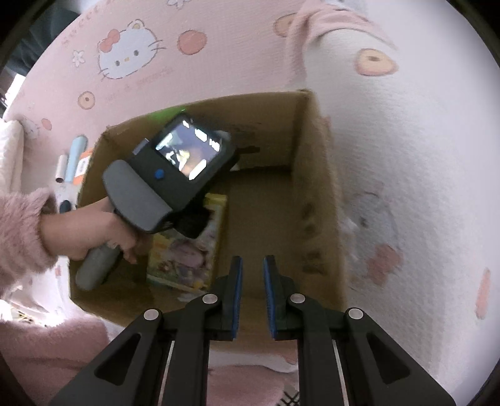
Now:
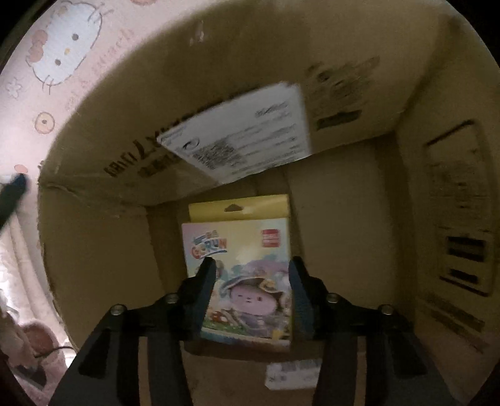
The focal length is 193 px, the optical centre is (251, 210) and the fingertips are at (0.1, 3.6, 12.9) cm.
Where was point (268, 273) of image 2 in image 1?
[203, 236]
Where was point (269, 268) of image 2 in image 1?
[204, 233]
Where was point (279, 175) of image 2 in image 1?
[224, 184]
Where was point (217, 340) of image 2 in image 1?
[156, 285]
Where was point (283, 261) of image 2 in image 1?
[214, 230]
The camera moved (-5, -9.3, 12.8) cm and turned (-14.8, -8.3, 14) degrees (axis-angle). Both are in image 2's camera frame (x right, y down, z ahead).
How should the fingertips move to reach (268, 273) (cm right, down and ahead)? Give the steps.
Match in image 1: (203, 236)
Lens distortion: small
Corrected for the turn = (203, 236) rotated by (14.8, 8.3, -14) degrees = (233, 193)
Shift in y = 193 - 273 = -80 px
Pixels from centre = 193 - 210 = -17 px
Depth = (focal length × move down - pixels from centre × move ahead) / shift = (193 × (-9.3) - (-17) × 12.8) / (-80) = (-1794.9 - (-217.6)) / (-80) = -1577.3 / (-80) = 19.7 cm
Right of the camera ≈ 1.8 cm
Down from the camera ≈ 6.6 cm
Offset = (right, down, depth) - fingertips = (1.8, 6.6, 19.7) - (0.1, 3.6, 12.9) = (1.7, 3.0, 6.8) cm
Would the fingertips close on that exact spot? no
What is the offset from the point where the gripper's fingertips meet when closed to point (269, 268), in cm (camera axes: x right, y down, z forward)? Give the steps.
Match in image 1: (204, 233)
Lens distortion: small
Corrected for the turn = (204, 233) rotated by (14.8, 8.3, -14) degrees = (234, 190)
Shift in y = 190 - 268 = -78 px
Pixels from centre = 190 - 210 = -20 px
Depth = (focal length × move down - pixels from centre × move ahead) / shift = (193 × (-9.3) - (-20) × 12.8) / (-78) = (-1794.9 - (-256)) / (-78) = -1538.9 / (-78) = 19.7 cm
Right of the camera ≈ 1.9 cm
Down from the camera ≈ 6.1 cm
Offset = (right, down, depth) - fingertips = (1.9, 6.1, 19.7) - (0.1, 3.6, 12.9) = (1.8, 2.5, 6.8) cm
Would the fingertips close on that exact spot? no
